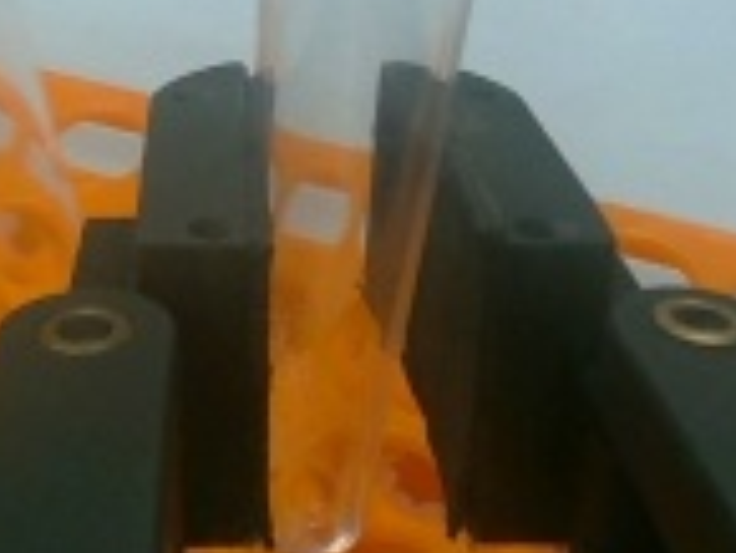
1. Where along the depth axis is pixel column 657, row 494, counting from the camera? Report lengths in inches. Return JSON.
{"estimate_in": 2.8}
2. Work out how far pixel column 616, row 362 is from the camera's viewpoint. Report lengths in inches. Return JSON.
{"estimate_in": 3.0}
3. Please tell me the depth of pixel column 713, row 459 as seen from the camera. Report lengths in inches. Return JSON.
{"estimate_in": 2.6}
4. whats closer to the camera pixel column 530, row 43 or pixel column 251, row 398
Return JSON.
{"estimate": "pixel column 251, row 398"}
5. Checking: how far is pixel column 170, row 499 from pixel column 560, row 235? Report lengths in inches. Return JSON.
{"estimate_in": 1.4}
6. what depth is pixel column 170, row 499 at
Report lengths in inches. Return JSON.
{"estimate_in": 2.5}
